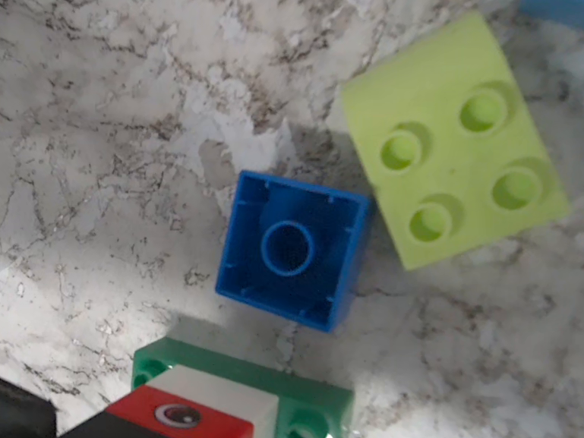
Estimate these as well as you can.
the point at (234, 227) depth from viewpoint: 0.137 m.
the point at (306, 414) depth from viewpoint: 0.140 m.
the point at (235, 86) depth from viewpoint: 0.161 m.
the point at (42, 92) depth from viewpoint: 0.181 m.
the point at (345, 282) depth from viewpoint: 0.130 m.
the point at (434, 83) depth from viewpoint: 0.129 m.
